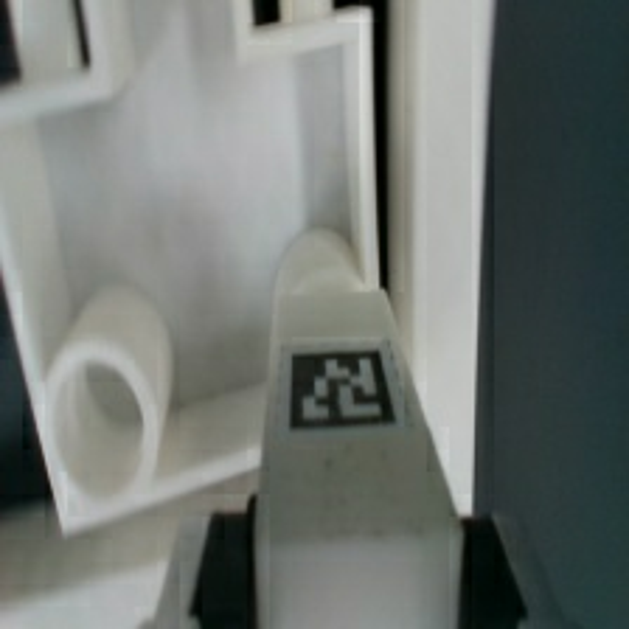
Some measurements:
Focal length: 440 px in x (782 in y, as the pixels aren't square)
<question>Tell me the distance between the camera and point [523, 245]. Answer in centimeters.</question>
<answer>16.7cm</answer>
<question>Verify: point [71, 377] has smaller depth from the camera than point [534, 164]. True or false?</question>
<answer>true</answer>
<question>How far is point [593, 526] from me, looking through this camera? Answer in centimeters.</question>
<answer>19.9cm</answer>
<question>Could you tell me how far apart point [71, 377] and point [523, 245] really are? Answer in centimeters.</question>
<answer>15.8cm</answer>
